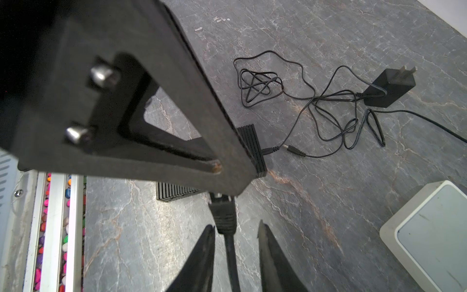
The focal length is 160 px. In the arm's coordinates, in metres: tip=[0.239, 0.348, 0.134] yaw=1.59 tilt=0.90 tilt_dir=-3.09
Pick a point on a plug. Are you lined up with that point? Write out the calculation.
Plug: pixel (396, 80)
Spot straight below the gripper: (234, 234)
Error right in the picture: about 0.218 m
Error up in the picture: about 0.166 m
Picture right, in the arm's axes = (cos(yaw), sin(yaw)) = (cos(1.59), sin(1.59)) = (-0.019, 1.000)
Picture up, in the arm's axes = (-sin(yaw), cos(yaw)) = (-1.000, -0.019)
Move = error right * picture right + error up * picture up = 0.218 * (-0.019, 1.000) + 0.166 * (-1.000, -0.019) = (-0.170, 0.215) m
Target = tip + move = (0.239, 0.348) + (-0.170, 0.215) = (0.069, 0.563) m
Distance to move = sqrt((-0.170)^2 + 0.215^2) = 0.274 m
Lined up (within 0.02 m)? 0.274 >= 0.02, so no
